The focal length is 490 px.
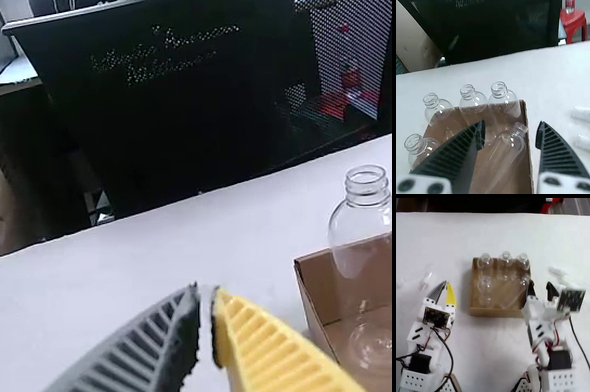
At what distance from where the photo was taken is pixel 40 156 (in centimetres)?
224.3

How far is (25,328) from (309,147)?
1.691 feet

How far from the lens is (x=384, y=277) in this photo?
248 millimetres

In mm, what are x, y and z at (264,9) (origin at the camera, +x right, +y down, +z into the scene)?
(87, -237, 612)

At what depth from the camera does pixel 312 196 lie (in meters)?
0.458

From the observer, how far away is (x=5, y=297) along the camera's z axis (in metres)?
0.467

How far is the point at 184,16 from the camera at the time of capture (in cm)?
60.2

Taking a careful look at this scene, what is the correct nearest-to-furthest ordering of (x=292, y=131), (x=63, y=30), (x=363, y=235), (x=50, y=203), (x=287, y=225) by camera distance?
(x=363, y=235)
(x=287, y=225)
(x=63, y=30)
(x=292, y=131)
(x=50, y=203)

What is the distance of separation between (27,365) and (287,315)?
194 millimetres

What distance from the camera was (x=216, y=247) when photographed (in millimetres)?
435

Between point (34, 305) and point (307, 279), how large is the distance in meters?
0.261

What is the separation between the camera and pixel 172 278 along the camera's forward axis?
414 millimetres

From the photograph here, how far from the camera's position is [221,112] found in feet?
2.325

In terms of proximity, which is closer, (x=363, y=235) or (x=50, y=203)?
(x=363, y=235)

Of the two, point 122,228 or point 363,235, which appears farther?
point 122,228

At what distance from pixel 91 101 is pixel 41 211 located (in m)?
1.655

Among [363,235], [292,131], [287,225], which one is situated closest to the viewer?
[363,235]

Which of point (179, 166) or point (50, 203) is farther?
point (50, 203)

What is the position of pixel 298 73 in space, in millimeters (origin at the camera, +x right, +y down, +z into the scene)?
(147, -175, 690)

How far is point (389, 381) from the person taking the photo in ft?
0.842

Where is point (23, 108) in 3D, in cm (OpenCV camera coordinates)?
(-73.3, -37.2, 216.1)

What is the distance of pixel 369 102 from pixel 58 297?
21.39 inches
